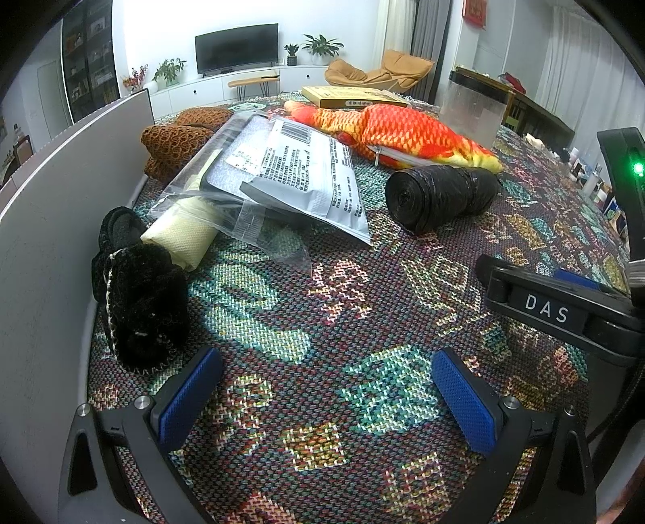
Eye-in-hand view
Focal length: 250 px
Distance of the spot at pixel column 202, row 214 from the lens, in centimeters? Roughly 12.3 cm
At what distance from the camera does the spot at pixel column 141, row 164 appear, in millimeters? Roughly 184 mm
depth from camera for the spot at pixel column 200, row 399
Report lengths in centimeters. Roughly 8.0 cm
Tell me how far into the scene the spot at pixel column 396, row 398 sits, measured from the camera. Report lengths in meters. Roughly 0.102 m
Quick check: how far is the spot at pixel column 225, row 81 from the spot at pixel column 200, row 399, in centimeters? Roughly 282.3 cm
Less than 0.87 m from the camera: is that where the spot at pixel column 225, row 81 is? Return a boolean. False
